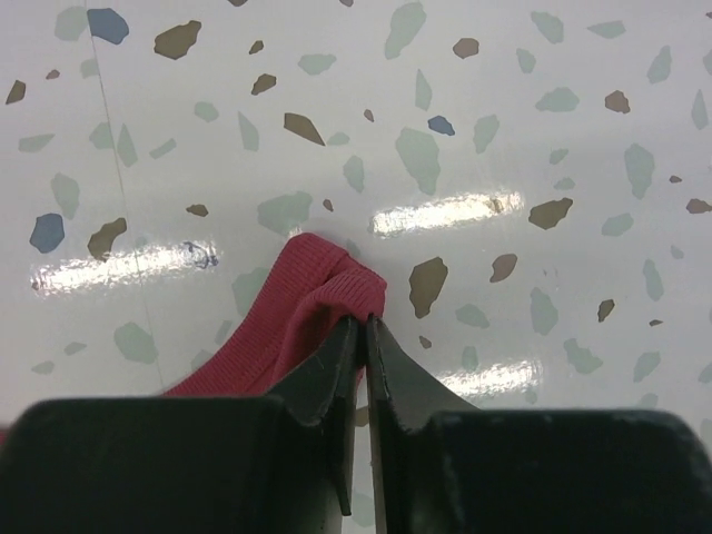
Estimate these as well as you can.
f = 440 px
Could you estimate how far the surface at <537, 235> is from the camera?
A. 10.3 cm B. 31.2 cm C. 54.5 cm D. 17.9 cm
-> D.
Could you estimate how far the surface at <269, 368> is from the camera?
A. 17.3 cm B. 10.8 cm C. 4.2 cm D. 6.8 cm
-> A.
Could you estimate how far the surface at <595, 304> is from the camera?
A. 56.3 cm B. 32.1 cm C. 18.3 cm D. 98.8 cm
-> C.
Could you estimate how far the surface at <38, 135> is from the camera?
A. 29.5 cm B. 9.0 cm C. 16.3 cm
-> C.
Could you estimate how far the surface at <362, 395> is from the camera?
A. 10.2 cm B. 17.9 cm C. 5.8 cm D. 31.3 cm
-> B.
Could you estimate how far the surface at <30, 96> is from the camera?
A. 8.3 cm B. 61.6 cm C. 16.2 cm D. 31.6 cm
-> C.
